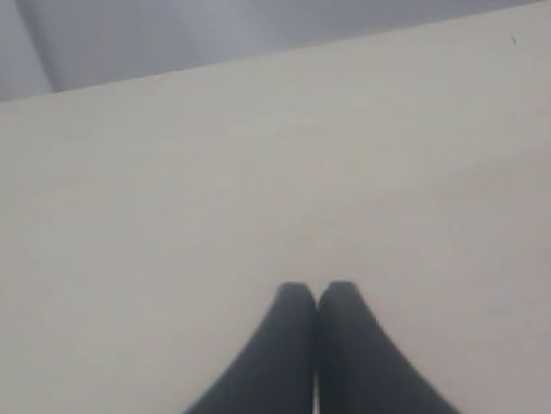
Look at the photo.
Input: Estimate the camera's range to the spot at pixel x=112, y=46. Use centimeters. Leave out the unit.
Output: 78.5
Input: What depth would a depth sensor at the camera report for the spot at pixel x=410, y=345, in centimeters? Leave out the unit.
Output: 36.1
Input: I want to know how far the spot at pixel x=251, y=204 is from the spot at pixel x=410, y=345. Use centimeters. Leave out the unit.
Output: 16.7
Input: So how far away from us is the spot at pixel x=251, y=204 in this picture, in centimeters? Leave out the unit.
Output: 48.8
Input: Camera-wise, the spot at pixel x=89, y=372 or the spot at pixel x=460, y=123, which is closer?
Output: spot at pixel x=89, y=372
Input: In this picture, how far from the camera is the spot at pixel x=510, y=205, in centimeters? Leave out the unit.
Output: 43.3
